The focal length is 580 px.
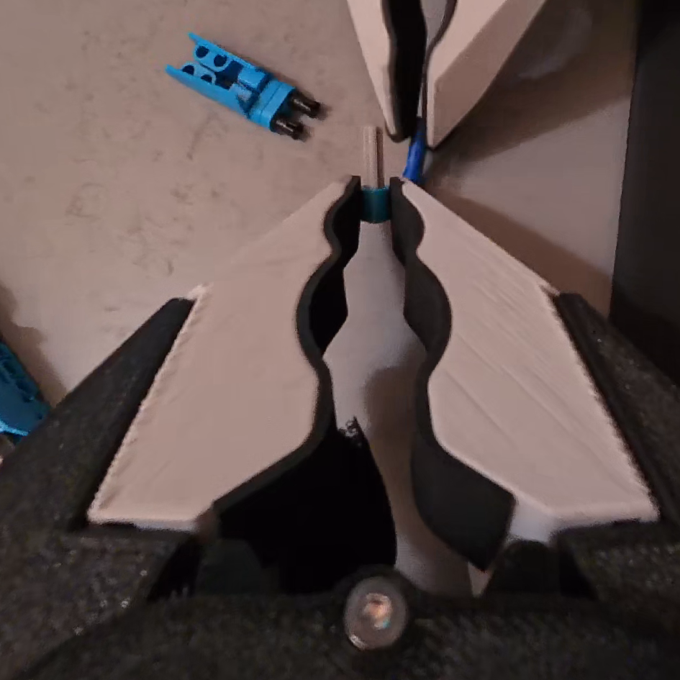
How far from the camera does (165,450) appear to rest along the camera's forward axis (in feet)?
0.247

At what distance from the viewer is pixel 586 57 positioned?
5.60 inches

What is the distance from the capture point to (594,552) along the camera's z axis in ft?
0.207

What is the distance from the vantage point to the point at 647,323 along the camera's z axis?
0.119 meters

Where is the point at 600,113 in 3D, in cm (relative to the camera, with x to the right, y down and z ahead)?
(7.0, -6.0, 14.0)

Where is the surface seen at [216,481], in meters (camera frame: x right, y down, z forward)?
(-0.014, 0.015, 0.072)

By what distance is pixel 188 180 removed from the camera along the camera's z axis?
181 mm

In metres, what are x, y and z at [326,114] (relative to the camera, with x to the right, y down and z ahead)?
(-0.003, -0.069, 0.167)

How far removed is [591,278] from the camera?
0.138m

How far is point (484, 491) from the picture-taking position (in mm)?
71

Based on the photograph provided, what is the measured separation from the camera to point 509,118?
0.148 meters

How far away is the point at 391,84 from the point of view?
12.9cm
